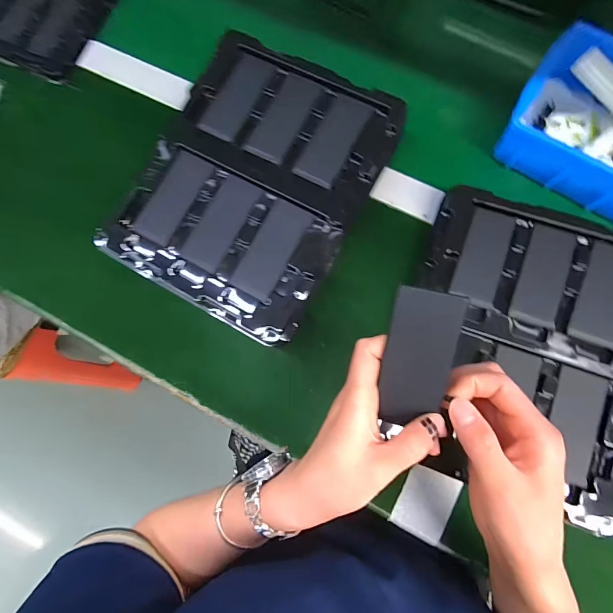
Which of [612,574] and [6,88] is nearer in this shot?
[612,574]

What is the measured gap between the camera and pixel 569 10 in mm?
439

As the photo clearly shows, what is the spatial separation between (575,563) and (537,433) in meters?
0.254

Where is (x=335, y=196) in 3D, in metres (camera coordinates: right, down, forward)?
(0.029, -0.108, 0.340)

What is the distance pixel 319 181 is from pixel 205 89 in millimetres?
168

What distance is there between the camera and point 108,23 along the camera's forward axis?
454 millimetres

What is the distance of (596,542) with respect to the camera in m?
0.340

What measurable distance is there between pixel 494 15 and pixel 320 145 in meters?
0.310

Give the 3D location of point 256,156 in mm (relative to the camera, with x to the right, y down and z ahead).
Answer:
(-52, -155, 356)

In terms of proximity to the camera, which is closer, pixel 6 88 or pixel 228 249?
pixel 228 249

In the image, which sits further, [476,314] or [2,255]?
[2,255]

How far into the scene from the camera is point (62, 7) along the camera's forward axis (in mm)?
456

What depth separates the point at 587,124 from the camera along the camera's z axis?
1.190ft

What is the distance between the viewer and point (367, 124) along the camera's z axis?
345mm

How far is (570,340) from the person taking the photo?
0.329m

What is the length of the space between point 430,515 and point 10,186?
62.3 cm

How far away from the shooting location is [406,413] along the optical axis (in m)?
0.238

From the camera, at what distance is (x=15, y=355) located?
709 mm

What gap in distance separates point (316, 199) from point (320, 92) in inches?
4.62

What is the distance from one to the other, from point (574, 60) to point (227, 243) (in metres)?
0.401

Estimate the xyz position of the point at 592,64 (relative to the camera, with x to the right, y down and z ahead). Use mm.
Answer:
(288, -243, 347)
